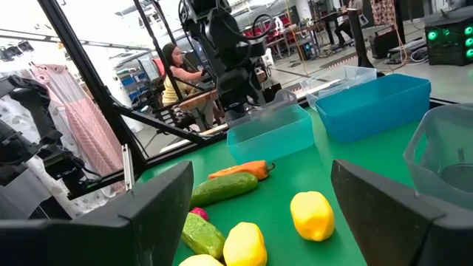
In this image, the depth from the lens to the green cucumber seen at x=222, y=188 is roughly 18 inches.
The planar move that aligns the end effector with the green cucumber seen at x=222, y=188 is 1 inch to the left and 8 inches down.
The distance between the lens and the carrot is 19 inches.
